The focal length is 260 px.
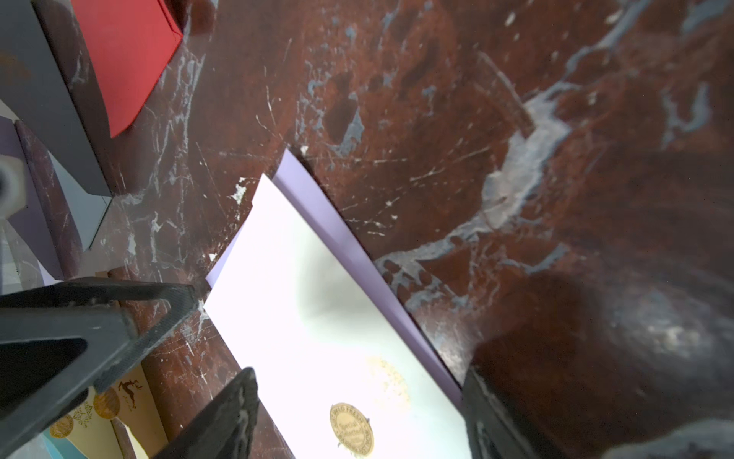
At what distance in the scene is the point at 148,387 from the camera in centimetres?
25.6

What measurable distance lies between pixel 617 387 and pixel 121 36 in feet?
1.021

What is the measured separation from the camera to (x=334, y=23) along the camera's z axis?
102 mm

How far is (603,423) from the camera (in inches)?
3.07

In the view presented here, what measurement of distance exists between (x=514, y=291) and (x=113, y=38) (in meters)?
0.287

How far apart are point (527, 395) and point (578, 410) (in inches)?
0.54

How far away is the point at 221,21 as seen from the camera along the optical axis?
0.433ft

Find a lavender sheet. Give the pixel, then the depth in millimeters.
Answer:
(318,199), 117 millimeters

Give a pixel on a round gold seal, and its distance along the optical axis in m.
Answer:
[351, 432], 0.125 m

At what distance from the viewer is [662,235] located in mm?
66

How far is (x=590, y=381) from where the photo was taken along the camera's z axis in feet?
0.256

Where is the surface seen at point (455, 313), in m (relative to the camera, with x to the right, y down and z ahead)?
(0.036, 0.028, 0.095)

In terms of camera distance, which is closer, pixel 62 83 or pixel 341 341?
pixel 341 341

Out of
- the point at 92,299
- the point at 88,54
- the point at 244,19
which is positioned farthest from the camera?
the point at 88,54

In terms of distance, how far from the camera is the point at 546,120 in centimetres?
7.4

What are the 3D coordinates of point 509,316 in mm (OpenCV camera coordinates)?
(51, 27, 86)

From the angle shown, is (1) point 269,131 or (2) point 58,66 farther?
(2) point 58,66

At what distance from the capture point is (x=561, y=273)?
78 mm

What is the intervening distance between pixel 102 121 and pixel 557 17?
1.016 feet
